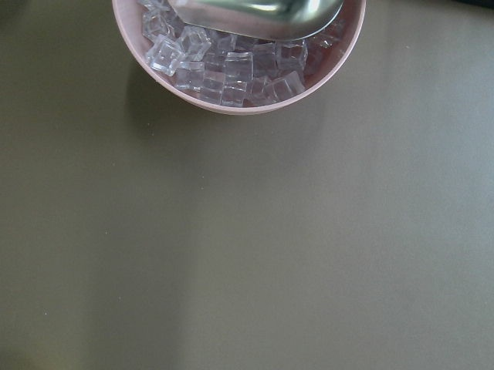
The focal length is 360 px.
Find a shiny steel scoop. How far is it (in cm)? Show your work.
Pixel: (268, 19)
Edge pixels: (183, 20), (332, 20)
Size in the image = 332 - 183 = 149 px
Real size ≈ 12.6 cm
Depth = focal length * real size / size in the image = 360 * 12.6 / 149 = 30.4 cm
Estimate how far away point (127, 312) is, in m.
0.348
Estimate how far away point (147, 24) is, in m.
0.313
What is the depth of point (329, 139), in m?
0.374
